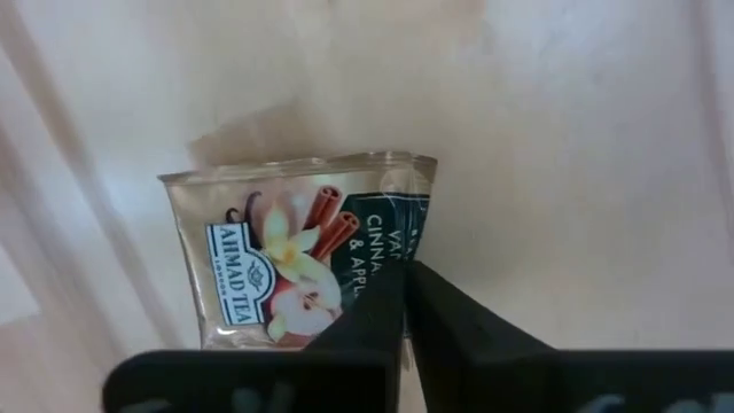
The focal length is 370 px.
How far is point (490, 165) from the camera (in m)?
0.09
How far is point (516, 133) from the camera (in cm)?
9.0
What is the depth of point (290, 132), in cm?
9.8
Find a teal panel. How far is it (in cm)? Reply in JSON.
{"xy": [390, 234], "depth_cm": 9.5}
